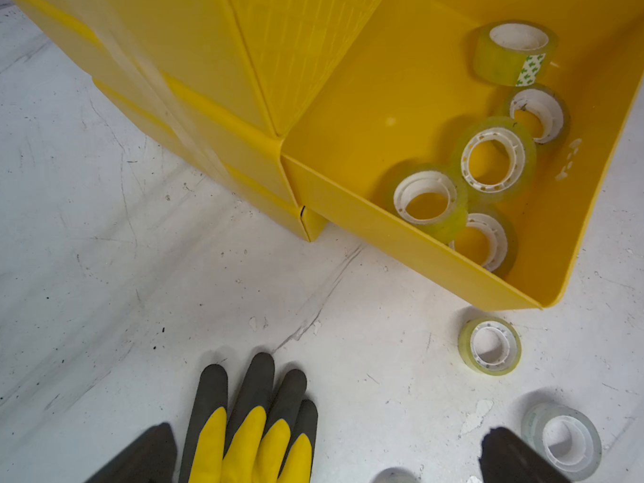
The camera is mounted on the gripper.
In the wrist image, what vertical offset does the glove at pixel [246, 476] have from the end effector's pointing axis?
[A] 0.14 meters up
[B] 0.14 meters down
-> [B] 0.14 meters down
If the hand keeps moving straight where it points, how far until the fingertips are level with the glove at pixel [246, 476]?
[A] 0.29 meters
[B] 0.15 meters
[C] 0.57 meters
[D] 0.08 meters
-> [D] 0.08 meters
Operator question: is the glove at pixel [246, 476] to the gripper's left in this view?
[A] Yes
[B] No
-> [A] Yes
